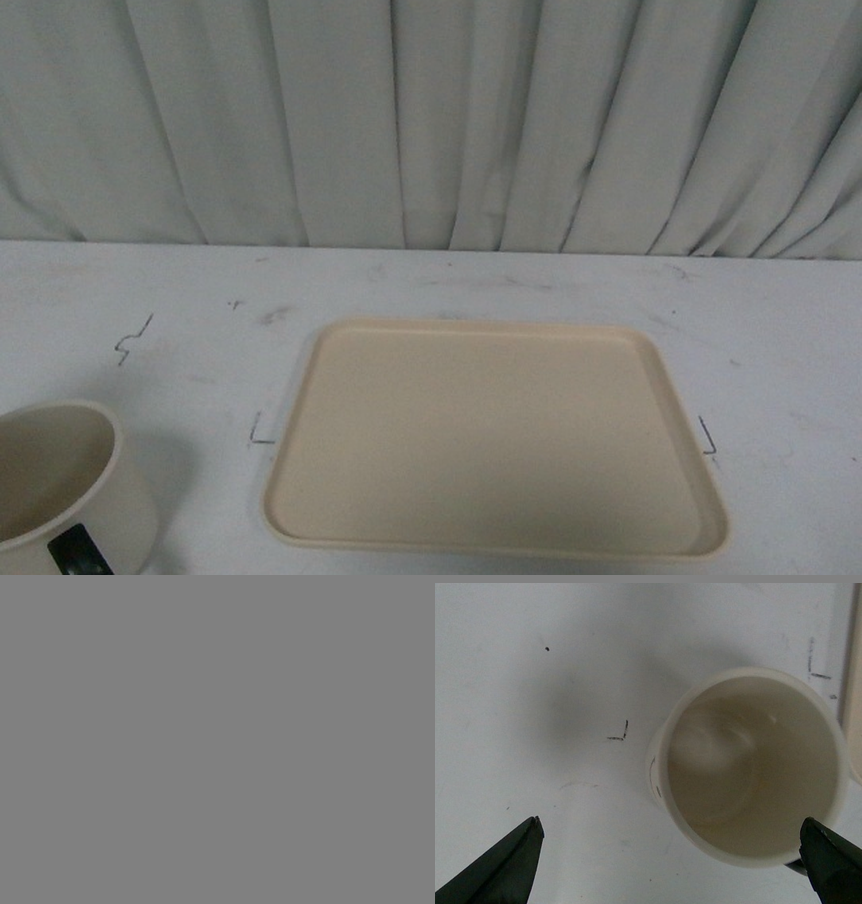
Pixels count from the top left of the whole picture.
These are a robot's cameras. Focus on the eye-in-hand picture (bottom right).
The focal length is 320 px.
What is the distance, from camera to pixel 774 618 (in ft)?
0.819

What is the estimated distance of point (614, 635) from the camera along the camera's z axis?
0.230 meters

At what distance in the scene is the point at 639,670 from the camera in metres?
0.230

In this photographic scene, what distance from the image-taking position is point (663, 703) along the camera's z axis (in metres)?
0.231

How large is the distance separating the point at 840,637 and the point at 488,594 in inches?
10.52

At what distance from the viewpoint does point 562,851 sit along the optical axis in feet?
0.691

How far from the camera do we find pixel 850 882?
0.080 metres

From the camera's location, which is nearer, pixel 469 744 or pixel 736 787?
pixel 469 744

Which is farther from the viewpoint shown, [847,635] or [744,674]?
[847,635]

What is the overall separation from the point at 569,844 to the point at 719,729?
0.438ft

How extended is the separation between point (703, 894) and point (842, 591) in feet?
0.850

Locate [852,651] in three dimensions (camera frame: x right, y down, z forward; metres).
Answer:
(0.160, -0.072, 0.255)

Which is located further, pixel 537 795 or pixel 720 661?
pixel 720 661

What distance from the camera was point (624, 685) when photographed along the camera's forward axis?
228 millimetres

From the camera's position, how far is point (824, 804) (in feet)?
0.515

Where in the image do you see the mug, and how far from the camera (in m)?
[748, 764], 0.234 m

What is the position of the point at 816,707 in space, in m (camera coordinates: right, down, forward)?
(0.082, -0.018, 0.158)

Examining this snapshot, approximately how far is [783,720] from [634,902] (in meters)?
0.153
